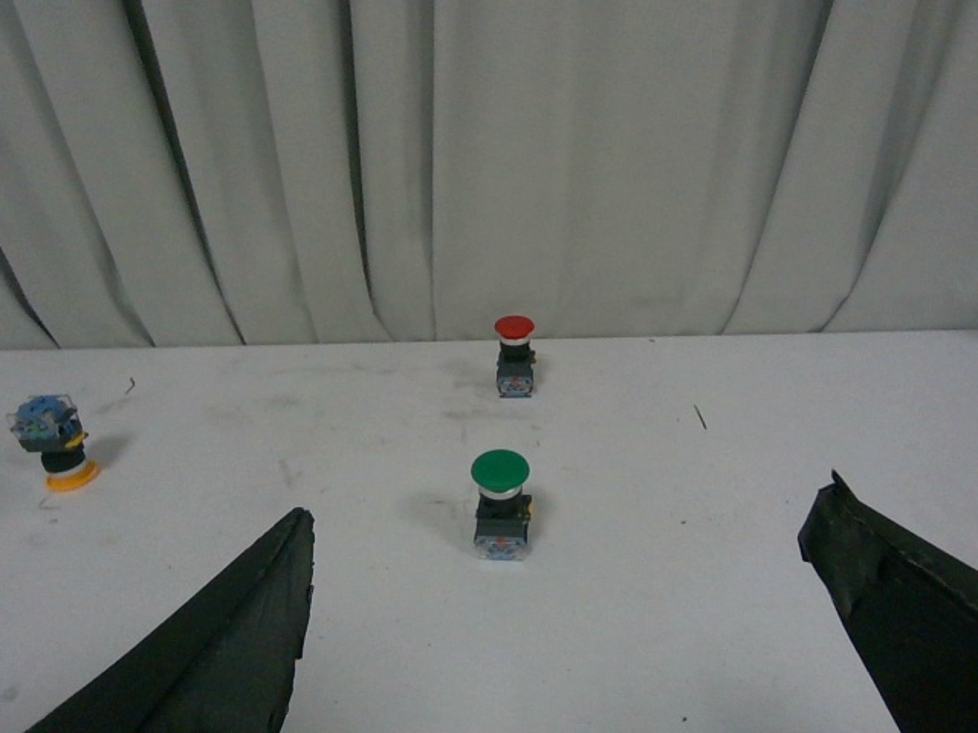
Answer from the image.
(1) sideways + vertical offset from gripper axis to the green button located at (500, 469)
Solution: It's 0.2 cm to the left and 18.3 cm down.
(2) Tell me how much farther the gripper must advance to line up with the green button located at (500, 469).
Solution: Something like 23.6 cm.
